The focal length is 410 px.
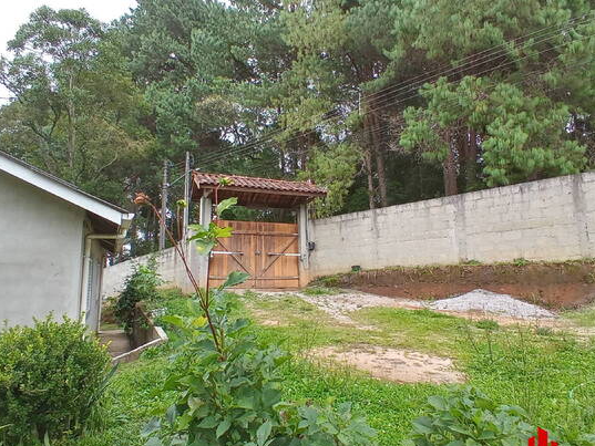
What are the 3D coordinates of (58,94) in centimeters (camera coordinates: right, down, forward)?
(-1016, -545, 1703)

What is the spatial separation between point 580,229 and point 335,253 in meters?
6.40

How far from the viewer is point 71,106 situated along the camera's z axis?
670 inches

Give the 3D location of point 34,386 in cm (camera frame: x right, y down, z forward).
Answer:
(-184, 115, 277)

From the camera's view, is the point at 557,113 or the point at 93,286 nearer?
the point at 93,286

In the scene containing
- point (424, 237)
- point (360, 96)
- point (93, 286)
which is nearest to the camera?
point (93, 286)

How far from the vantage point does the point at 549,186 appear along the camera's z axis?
9646 mm

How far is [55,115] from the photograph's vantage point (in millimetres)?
17666

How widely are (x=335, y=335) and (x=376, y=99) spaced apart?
12.1 m

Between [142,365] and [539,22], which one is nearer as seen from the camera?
[142,365]

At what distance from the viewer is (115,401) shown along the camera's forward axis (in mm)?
3591

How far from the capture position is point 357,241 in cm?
1281

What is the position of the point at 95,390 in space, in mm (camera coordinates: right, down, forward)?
(-1571, 1304, 3096)

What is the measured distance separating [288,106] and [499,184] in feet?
28.3

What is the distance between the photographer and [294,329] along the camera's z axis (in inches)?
242

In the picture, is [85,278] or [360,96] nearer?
[85,278]

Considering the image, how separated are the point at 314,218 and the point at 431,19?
731 cm

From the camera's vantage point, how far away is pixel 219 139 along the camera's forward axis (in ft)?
72.5

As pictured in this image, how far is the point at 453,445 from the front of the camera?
1.21m

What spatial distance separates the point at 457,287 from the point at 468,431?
9.82 metres

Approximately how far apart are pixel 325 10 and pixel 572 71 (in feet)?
29.2

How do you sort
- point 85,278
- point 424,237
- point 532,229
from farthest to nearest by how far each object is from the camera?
point 424,237
point 532,229
point 85,278

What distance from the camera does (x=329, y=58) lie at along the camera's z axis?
1696 centimetres
